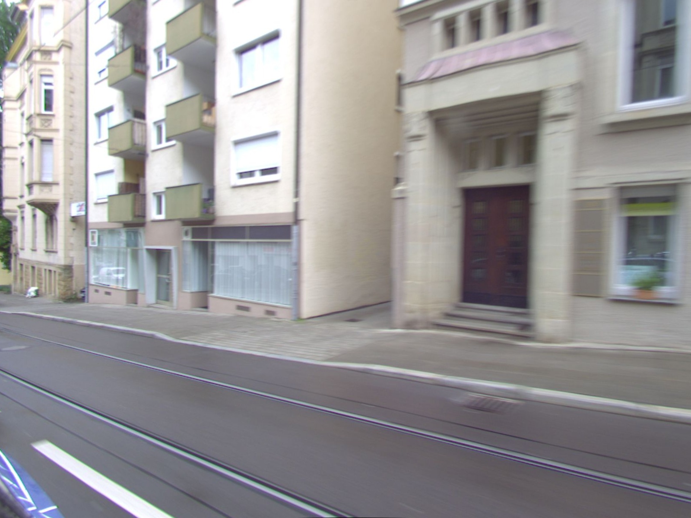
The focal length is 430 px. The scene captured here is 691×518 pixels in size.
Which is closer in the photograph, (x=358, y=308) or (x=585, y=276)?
(x=585, y=276)

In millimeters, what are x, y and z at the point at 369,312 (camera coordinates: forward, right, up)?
(12174, 673, -1471)

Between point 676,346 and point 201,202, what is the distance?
1191cm

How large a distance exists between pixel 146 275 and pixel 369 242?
890 centimetres

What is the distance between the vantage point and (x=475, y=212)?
29.5ft

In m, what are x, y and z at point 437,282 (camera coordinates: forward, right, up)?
(8.74, 1.87, -0.46)

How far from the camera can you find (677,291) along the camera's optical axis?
21.2 ft

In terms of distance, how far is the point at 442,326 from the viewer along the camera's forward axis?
28.1 ft

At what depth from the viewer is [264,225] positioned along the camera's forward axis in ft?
39.4

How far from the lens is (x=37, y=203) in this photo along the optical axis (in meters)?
23.3

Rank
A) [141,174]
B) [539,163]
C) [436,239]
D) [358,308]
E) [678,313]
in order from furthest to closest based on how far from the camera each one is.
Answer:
[141,174] > [358,308] > [436,239] > [539,163] > [678,313]

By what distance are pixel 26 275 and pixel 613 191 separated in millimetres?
33966

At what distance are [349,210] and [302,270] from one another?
244cm

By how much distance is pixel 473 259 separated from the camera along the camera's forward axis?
9030 millimetres

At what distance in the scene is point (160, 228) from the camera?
51.9 feet

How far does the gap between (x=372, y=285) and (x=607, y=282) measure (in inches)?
293

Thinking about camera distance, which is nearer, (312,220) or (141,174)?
(312,220)

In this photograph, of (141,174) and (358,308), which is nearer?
(358,308)

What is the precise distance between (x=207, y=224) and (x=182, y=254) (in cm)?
181

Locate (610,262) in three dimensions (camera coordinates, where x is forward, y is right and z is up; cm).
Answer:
(666, 415, -6)

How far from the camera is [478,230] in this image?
8957 millimetres

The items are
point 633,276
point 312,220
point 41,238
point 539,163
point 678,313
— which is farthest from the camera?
point 41,238

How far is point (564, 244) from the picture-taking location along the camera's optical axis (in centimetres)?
697
